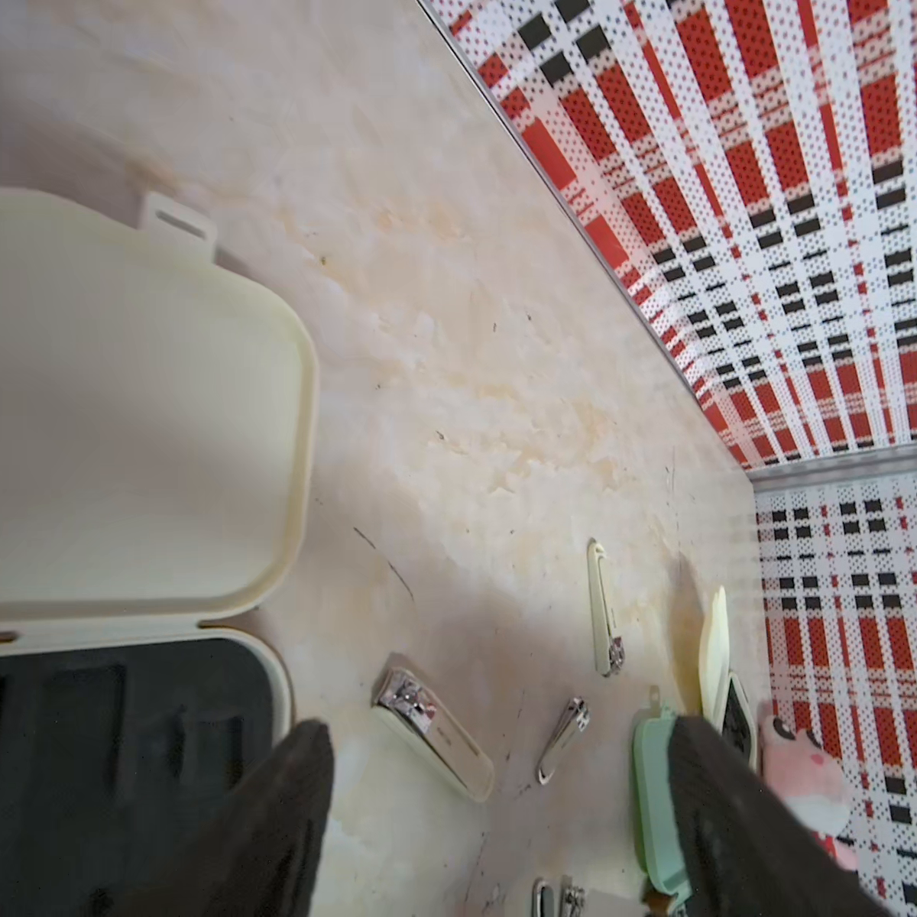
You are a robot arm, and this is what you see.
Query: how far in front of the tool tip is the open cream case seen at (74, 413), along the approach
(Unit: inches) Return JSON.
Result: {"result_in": 2.6}
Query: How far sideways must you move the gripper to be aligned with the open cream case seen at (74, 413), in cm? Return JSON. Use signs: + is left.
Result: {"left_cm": 11.4}
